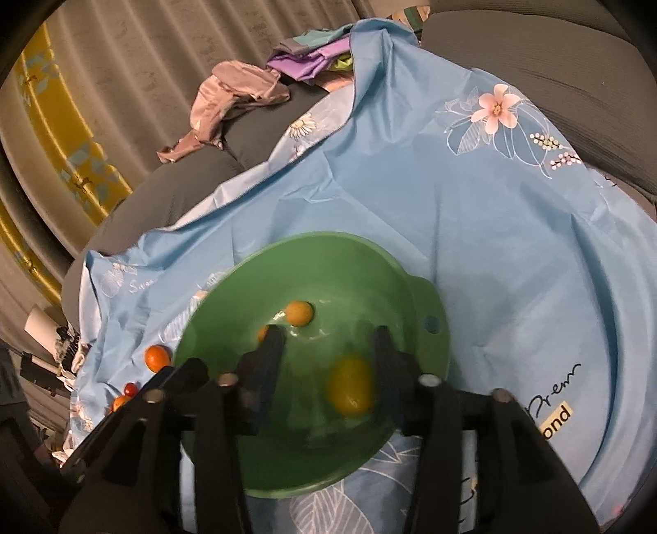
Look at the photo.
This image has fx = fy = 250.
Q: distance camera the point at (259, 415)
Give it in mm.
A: 66 millimeters
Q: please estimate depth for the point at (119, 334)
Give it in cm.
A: 40.9 centimeters
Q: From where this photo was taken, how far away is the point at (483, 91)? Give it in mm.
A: 317 millimeters
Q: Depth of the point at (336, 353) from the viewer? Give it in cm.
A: 21.3 centimeters
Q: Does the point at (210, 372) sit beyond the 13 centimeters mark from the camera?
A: yes
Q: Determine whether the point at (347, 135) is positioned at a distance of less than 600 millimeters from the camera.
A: yes
